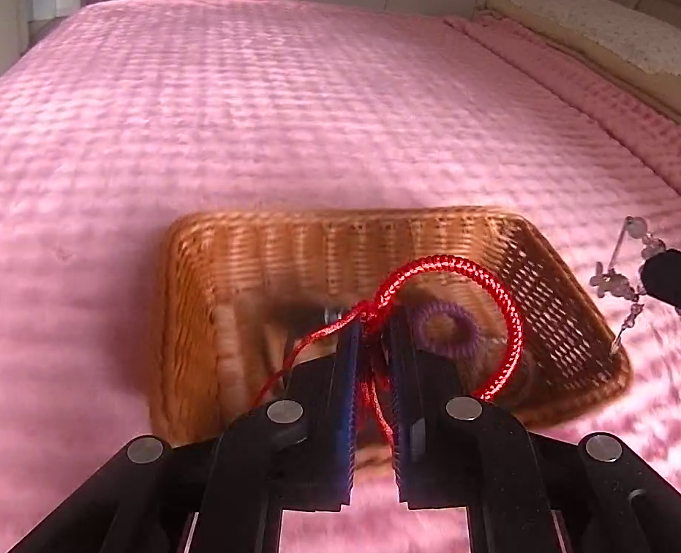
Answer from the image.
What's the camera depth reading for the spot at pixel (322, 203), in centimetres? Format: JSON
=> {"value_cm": 42.7}
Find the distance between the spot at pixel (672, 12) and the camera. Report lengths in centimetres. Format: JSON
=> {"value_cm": 108.8}
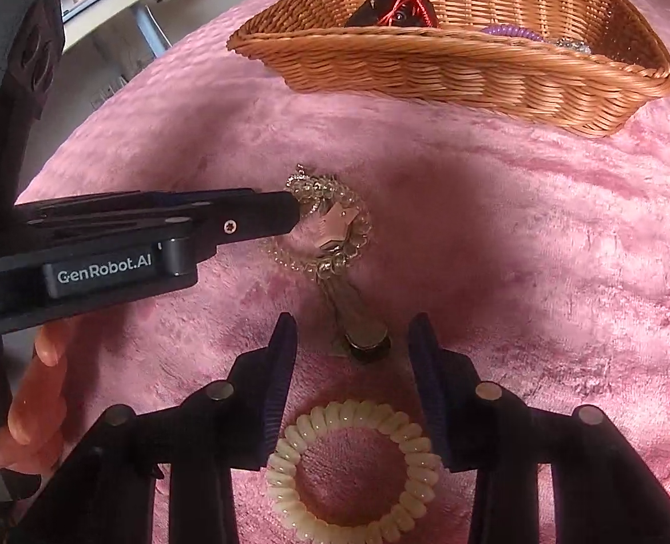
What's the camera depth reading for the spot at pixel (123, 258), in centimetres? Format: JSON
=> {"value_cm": 7.4}
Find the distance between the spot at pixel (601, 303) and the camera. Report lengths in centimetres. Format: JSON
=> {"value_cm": 10.9}
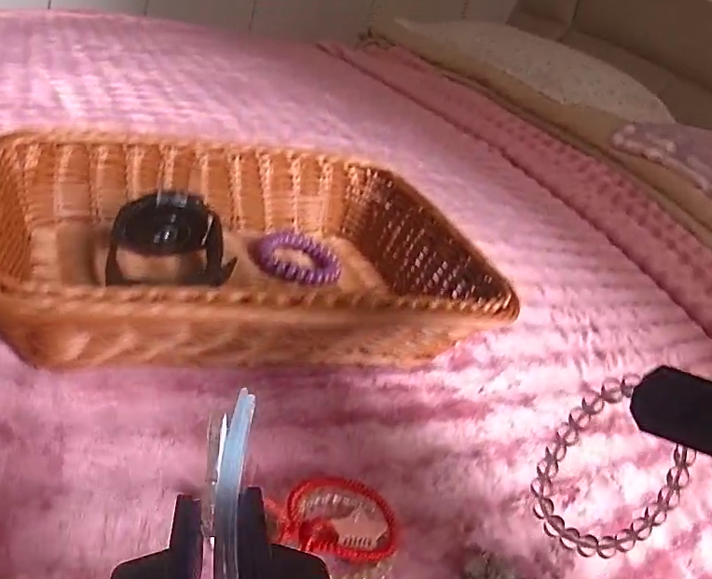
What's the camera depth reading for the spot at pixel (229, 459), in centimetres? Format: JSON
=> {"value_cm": 11.6}
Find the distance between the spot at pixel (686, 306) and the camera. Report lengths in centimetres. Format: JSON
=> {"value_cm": 67.7}
